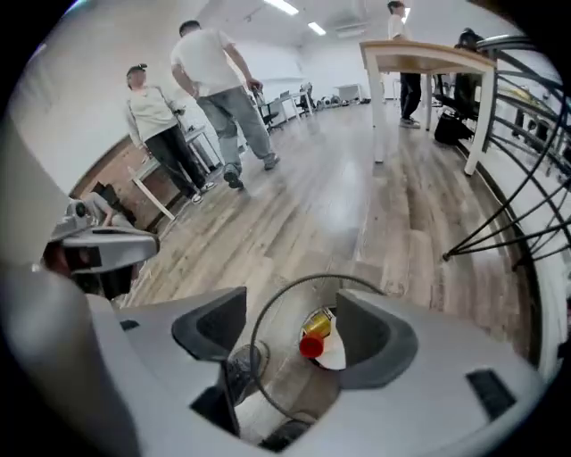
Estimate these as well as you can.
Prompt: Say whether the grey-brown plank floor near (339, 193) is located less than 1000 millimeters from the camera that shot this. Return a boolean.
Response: true

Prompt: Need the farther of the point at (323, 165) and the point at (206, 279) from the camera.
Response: Comparing how far the point at (323, 165) and the point at (206, 279) are from the camera, the farther is the point at (323, 165).

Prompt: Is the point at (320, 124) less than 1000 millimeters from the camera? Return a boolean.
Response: false

